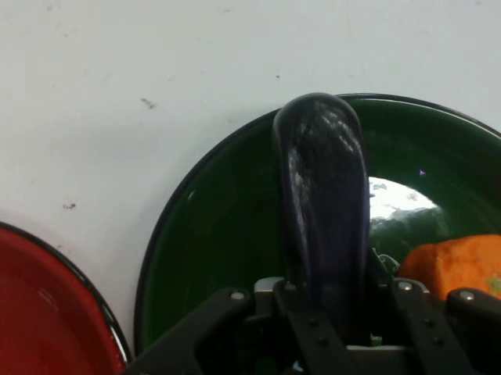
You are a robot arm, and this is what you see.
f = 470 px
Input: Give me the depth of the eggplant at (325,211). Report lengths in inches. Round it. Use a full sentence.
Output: The camera sees the eggplant at (325,211) at a depth of 6 inches.
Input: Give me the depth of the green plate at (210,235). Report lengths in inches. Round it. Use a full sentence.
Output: The camera sees the green plate at (210,235) at a depth of 10 inches.
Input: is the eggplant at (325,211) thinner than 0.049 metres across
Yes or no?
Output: Yes.
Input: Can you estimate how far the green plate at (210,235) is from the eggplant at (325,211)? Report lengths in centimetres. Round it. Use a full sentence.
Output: The distance of the eggplant at (325,211) from the green plate at (210,235) is about 11 centimetres.
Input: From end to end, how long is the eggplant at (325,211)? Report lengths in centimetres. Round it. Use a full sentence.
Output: Measured along its longest side, the eggplant at (325,211) is about 8 centimetres.
